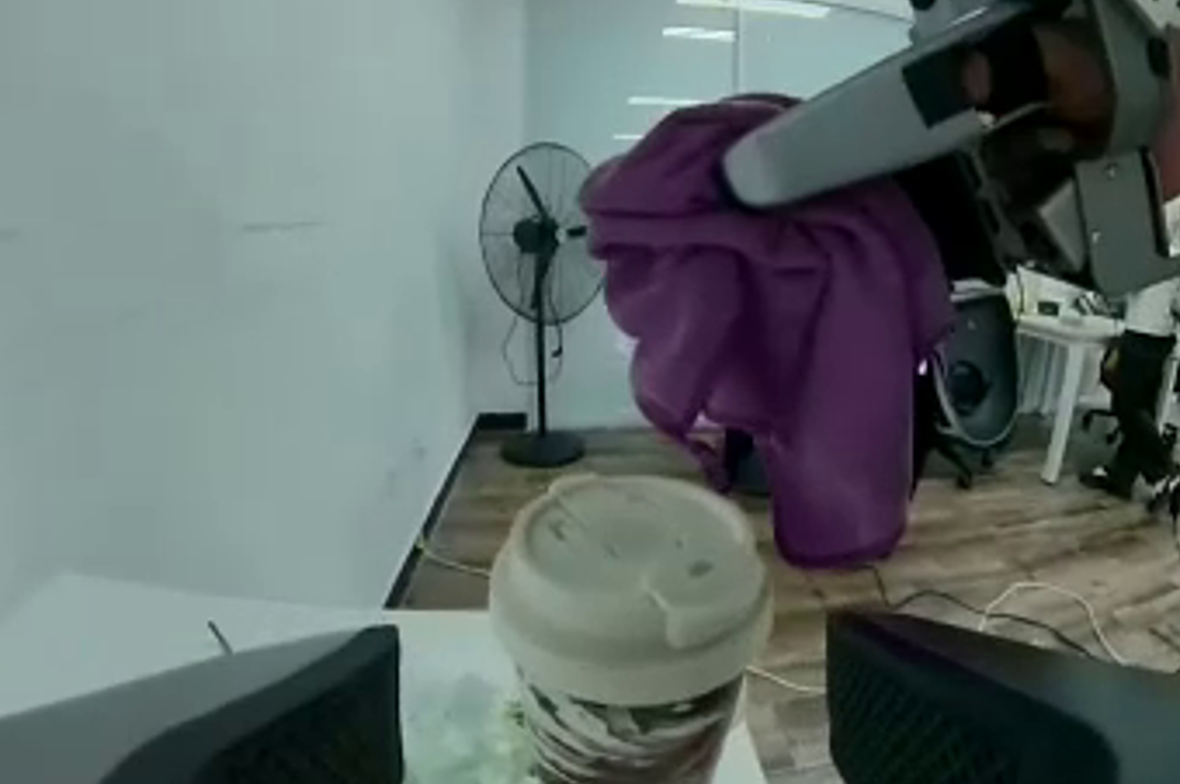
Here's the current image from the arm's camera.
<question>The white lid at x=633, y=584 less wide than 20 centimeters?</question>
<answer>yes</answer>
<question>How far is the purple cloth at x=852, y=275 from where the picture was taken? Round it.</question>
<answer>15 centimeters</answer>
